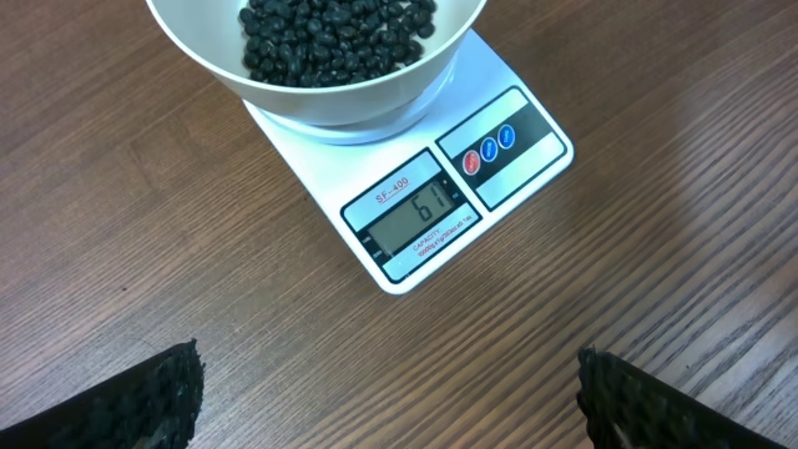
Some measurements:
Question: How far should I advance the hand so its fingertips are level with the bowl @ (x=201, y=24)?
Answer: 6.6 in or so.

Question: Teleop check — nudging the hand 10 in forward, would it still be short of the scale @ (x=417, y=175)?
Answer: nope

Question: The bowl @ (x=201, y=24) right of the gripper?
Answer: nope

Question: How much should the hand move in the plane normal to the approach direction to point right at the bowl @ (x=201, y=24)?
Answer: The gripper should go 4.2 in left and 2.9 in up.

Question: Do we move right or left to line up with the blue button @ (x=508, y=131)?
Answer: From what I can see, right.

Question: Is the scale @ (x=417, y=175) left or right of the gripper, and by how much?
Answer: I'd say 0.4 in right.

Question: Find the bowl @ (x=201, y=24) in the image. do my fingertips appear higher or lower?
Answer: The fingertips are lower in the image.

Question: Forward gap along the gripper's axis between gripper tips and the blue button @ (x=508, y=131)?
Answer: 7.2 in in the pointing direction.

